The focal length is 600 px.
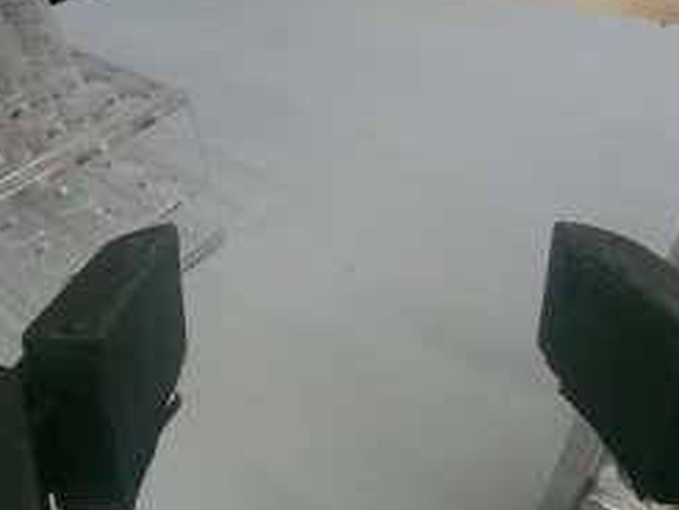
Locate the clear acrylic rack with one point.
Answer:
(54, 159)

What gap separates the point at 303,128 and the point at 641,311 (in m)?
0.264

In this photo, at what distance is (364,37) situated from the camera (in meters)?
0.398

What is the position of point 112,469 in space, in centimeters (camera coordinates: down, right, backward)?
(2.6, -2.7, -7.1)

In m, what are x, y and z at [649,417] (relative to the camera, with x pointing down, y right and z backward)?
(0.020, 0.038, -0.075)

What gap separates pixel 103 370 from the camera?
0.224 feet

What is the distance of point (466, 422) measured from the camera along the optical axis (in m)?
0.193

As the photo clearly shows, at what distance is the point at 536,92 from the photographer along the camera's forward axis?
1.099ft

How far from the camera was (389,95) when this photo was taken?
1.126 ft

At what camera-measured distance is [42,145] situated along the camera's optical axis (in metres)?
0.196

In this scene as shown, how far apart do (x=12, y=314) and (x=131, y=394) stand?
0.193 meters

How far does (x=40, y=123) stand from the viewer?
20.8 centimetres

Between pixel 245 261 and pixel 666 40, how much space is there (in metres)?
0.294

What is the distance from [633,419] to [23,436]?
7.3 centimetres

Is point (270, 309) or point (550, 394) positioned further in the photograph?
point (270, 309)

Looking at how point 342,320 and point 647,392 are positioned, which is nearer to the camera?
point 647,392

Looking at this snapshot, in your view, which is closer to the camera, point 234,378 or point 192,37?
point 234,378

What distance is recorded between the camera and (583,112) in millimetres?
319
